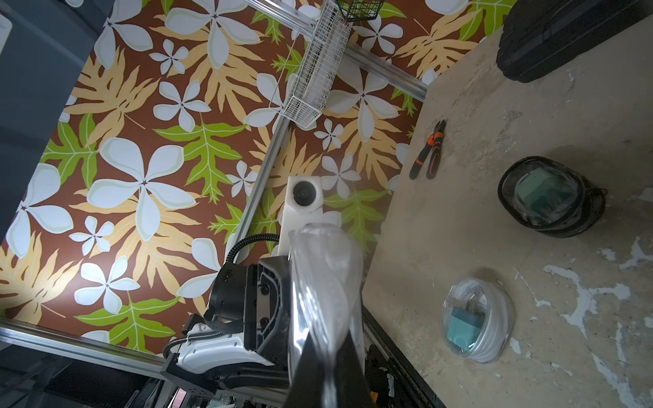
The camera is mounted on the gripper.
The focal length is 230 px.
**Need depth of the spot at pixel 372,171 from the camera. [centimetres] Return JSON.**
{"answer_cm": 78.6}

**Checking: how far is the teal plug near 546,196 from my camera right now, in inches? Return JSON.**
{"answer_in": 10.9}

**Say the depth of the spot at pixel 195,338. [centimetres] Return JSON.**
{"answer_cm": 35.1}

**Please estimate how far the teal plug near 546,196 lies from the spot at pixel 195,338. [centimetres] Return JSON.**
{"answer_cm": 51.3}

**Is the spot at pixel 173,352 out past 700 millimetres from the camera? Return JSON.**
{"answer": false}

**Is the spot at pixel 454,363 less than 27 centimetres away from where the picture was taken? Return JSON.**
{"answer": false}

